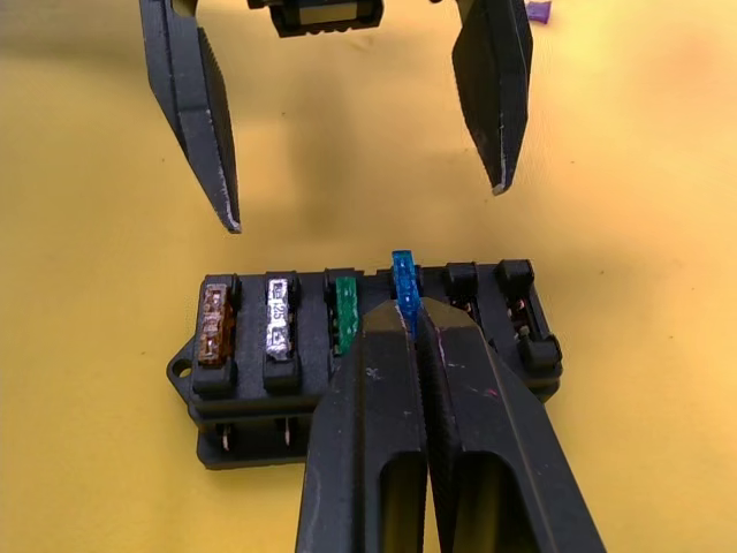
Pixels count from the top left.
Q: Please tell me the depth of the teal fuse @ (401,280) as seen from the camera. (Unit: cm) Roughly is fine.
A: 12
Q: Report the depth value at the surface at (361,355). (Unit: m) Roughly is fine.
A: 0.07
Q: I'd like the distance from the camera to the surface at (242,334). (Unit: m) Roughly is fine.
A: 0.11
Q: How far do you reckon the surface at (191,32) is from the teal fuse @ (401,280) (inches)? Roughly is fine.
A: 3
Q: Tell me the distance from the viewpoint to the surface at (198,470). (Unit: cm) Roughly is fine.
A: 12
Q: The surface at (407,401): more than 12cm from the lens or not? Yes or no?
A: No.
